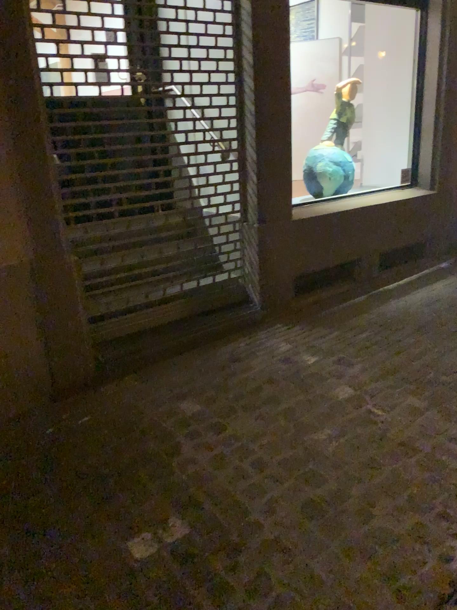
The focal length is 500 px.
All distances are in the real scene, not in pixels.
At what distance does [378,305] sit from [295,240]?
2.37ft

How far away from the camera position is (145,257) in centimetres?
290

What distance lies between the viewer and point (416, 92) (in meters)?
3.90

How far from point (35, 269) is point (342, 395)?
1576mm

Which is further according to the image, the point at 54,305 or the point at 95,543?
the point at 54,305

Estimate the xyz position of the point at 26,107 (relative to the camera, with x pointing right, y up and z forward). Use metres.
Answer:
(-0.87, 0.83, 2.19)

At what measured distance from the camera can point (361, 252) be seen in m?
3.71

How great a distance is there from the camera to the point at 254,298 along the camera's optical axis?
10.7 feet

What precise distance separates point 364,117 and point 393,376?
8.84 feet

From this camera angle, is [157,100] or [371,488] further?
[157,100]

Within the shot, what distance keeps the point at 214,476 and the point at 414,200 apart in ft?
9.42

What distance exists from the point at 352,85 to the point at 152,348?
2.59 metres

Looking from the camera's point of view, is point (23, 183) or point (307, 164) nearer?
point (23, 183)

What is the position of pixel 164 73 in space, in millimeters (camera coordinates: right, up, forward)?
(-342, 1211, 2727)

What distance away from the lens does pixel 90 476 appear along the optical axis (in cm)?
202

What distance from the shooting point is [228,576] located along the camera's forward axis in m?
1.55

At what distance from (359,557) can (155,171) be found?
6.96ft

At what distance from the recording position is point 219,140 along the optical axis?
3.04 m

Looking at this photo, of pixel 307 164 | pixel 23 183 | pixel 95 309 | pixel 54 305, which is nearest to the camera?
pixel 23 183

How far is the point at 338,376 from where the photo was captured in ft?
8.54

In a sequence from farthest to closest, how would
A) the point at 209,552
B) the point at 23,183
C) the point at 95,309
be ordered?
the point at 95,309
the point at 23,183
the point at 209,552

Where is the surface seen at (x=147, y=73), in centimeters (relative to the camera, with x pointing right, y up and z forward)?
(-42, 118, 266)

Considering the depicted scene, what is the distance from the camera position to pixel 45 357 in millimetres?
2490
